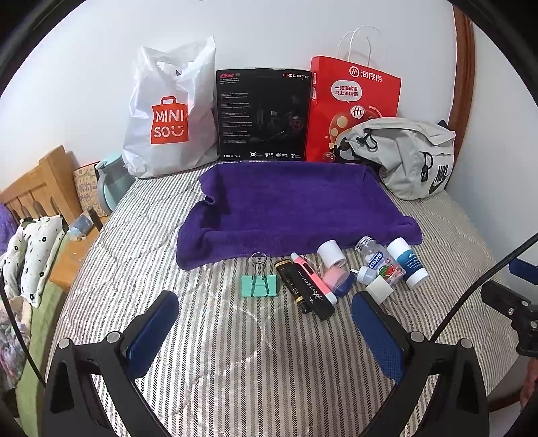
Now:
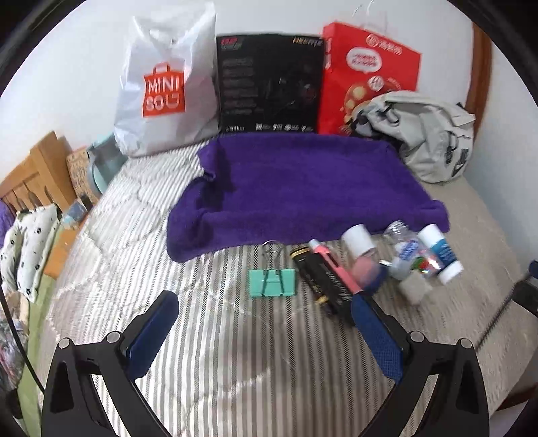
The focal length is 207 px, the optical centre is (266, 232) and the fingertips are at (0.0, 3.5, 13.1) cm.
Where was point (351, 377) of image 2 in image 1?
[323, 361]
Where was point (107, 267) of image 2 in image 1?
[122, 273]
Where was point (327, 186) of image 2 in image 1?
[310, 207]
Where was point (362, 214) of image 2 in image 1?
[339, 231]
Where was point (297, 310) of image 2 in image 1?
[278, 307]
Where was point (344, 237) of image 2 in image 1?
[319, 251]
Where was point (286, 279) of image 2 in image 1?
[270, 283]
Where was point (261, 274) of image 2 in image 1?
[250, 279]
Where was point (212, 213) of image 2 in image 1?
[212, 231]
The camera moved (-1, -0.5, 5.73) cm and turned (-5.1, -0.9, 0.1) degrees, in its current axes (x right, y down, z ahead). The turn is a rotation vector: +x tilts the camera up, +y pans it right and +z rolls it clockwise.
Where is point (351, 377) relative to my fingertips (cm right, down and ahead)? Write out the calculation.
In image 1: (323, 361)
Lens distortion: too large to triangulate
Depth ≈ 13.6 cm
Right of the camera ≈ 7.4 cm
Down from the camera ≈ 12.6 cm
From the fingertips = (right, down, depth) - fingertips = (7.4, 12.6, 13.6) - (0.0, 3.5, 13.1) = (7.4, 9.1, 0.5) cm
Between the fingers? no
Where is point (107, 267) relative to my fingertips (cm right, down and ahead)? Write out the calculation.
In image 1: (122, 273)
Lens distortion: too large to triangulate
Depth ≈ 20.9 cm
Right of the camera ≈ -20.8 cm
Down from the camera ≈ 4.5 cm
From the fingertips = (right, down, depth) - fingertips = (-20.8, 4.5, 20.9) - (0.0, 3.5, 13.1) = (-20.8, 1.0, 7.8) cm
Between the fingers? no
